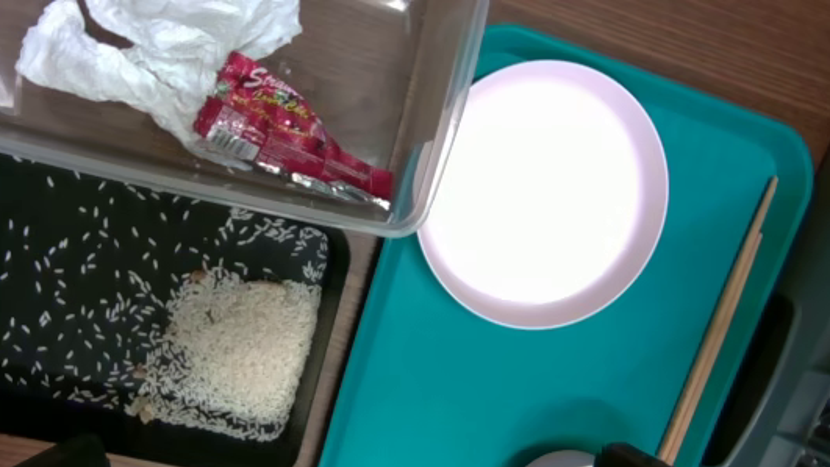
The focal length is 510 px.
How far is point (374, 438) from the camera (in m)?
0.39
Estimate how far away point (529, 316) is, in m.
0.38
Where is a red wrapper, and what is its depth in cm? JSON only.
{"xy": [260, 124], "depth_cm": 32.4}
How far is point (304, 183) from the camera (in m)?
0.33
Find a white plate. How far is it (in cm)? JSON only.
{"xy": [541, 231], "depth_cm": 37.6}
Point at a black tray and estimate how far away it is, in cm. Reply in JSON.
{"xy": [16, 411], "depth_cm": 35.6}
